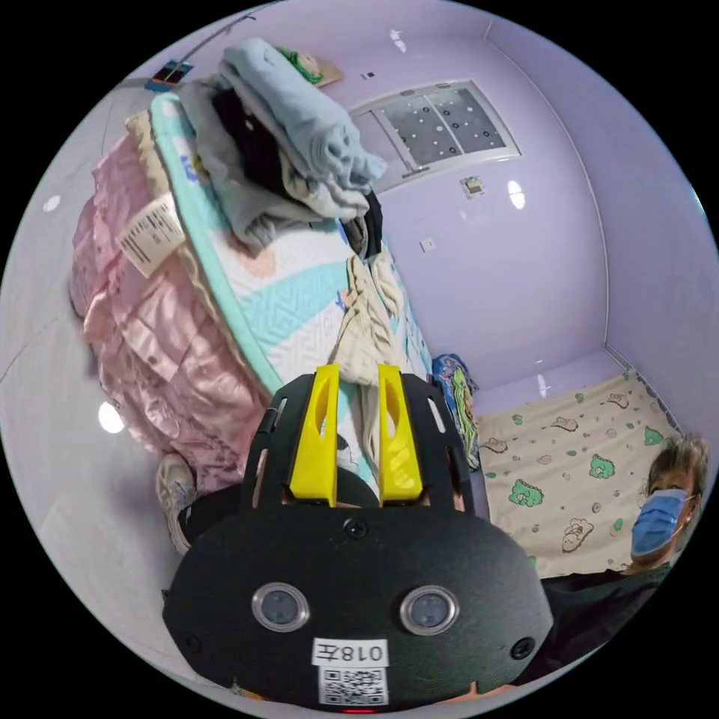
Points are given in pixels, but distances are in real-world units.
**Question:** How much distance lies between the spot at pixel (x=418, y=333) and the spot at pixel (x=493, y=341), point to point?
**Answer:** ~3ft.

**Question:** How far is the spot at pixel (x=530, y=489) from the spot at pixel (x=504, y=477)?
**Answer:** ~1ft.

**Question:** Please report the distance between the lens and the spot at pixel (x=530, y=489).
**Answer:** ~4ft.

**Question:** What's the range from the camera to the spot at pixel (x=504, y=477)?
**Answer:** ~5ft.

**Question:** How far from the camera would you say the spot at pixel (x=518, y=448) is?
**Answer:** ~5ft.

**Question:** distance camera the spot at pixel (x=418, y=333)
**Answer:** ~7ft.

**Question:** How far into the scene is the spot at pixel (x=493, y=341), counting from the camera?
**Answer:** ~7ft.

